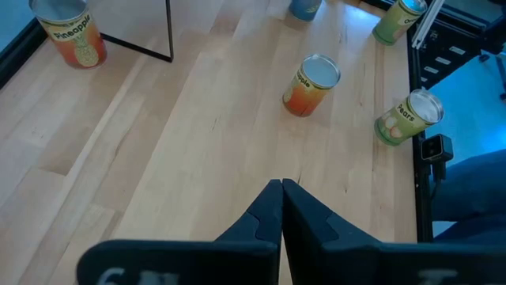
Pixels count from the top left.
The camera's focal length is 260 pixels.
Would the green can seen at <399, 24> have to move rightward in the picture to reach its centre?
no
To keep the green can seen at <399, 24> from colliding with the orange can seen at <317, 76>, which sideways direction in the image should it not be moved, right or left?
left
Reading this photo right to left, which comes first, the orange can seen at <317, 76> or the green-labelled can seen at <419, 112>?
the green-labelled can
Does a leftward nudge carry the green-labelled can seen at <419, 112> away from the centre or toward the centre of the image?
toward the centre
